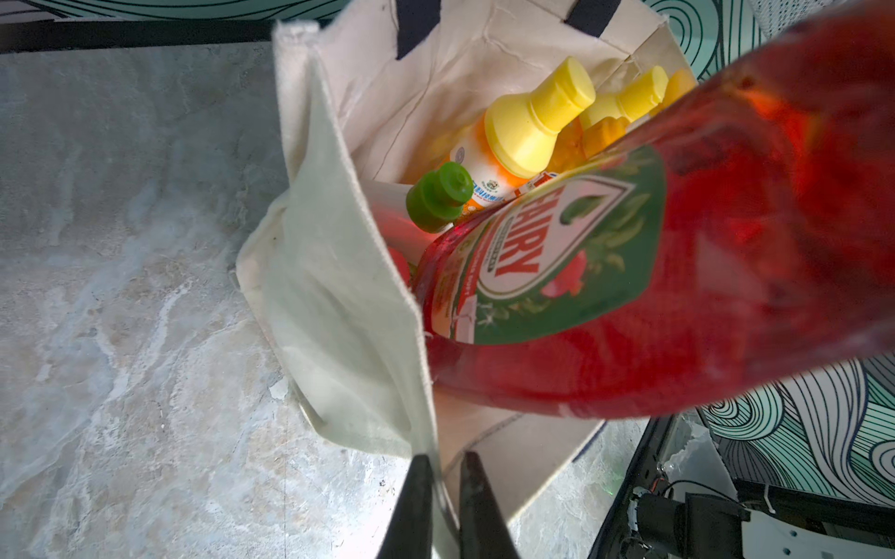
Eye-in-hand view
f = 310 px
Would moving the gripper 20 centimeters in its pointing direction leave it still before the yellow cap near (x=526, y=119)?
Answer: no
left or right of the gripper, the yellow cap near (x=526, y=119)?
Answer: right
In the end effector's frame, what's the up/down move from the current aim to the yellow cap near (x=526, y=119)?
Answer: up 8.6 centimeters
